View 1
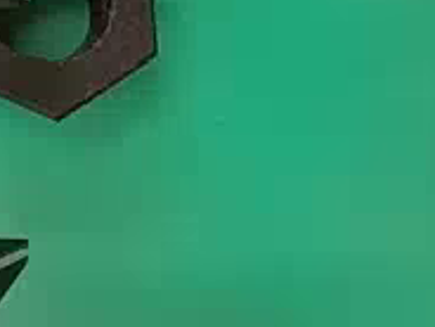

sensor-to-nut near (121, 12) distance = 20.4 centimetres
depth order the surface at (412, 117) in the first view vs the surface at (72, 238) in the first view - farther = the surface at (412, 117) in the first view
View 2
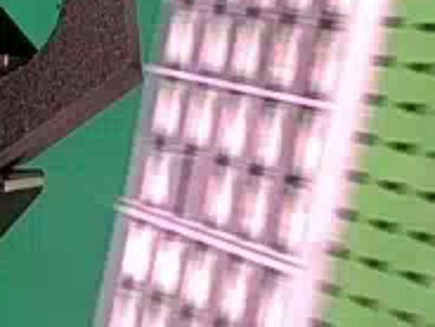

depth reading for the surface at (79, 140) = 53.0 centimetres
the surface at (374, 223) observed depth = 63.4 centimetres
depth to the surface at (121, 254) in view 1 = 27.8 centimetres
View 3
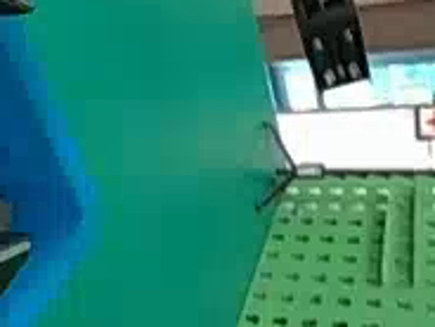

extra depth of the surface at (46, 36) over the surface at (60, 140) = 16.0 centimetres
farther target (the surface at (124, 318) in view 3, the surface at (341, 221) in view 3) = the surface at (341, 221) in view 3
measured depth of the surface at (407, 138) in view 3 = 141.0 centimetres
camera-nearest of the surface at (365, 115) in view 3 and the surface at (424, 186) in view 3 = the surface at (424, 186) in view 3
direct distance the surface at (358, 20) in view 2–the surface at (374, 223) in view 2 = 25.7 centimetres
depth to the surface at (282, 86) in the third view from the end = 30.4 centimetres
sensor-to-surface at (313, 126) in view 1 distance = 31.7 centimetres
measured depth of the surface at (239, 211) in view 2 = 54.8 centimetres
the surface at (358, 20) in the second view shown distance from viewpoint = 52.1 centimetres
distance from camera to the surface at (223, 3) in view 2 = 54.9 centimetres
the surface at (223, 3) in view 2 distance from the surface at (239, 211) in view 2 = 22.7 centimetres
